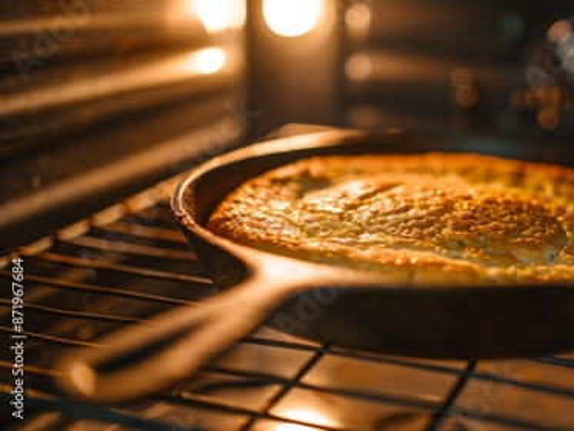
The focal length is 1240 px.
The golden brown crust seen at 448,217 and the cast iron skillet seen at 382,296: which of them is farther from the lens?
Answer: The golden brown crust
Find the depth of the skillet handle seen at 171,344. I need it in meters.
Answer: Approx. 0.430 meters
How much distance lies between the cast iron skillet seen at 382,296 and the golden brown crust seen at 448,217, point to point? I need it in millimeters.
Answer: Approx. 125 millimeters
